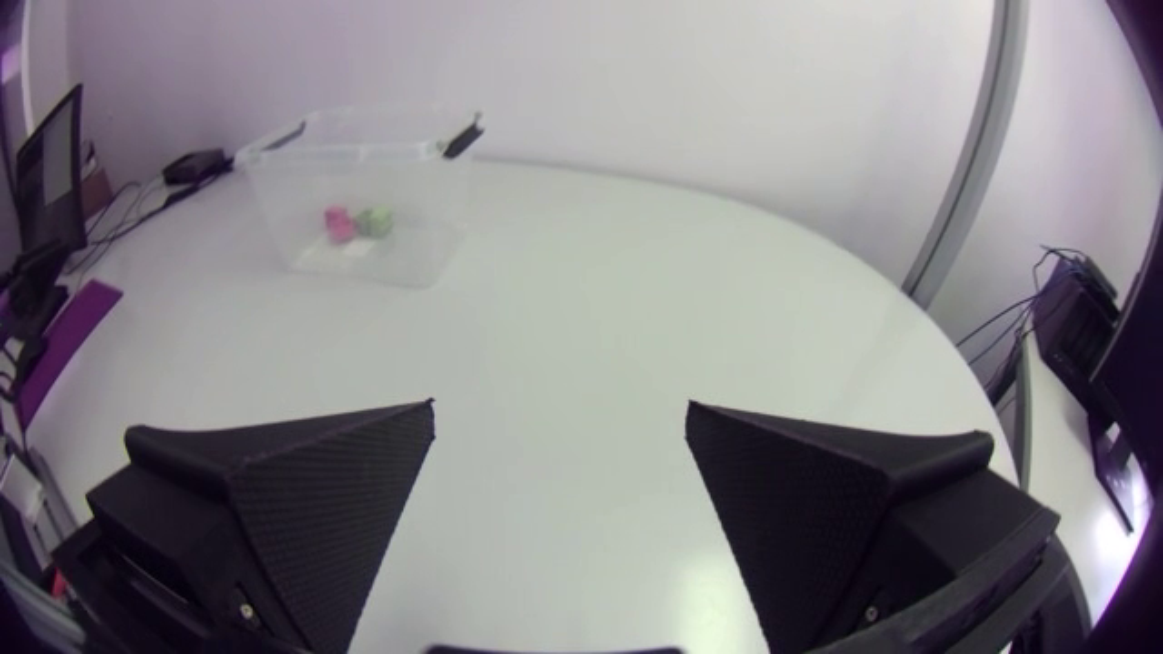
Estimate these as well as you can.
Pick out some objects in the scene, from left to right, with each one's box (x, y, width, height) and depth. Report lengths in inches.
clear plastic box: [234, 105, 246, 182], 14.0 in
pink block: [325, 207, 31, 36], 16.2 in
green block: [354, 207, 39, 31], 16.1 in

